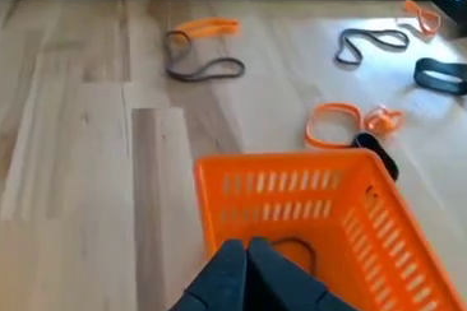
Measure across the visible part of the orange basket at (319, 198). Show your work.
True size ~ 13.3 cm
Edge pixels: (198, 164), (440, 266)
Size in pixels = sqrt((440 - 198)**2 + (266 - 164)**2) = 263 px
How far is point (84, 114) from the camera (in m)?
0.34
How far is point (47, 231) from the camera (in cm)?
26.2
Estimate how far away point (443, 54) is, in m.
0.46
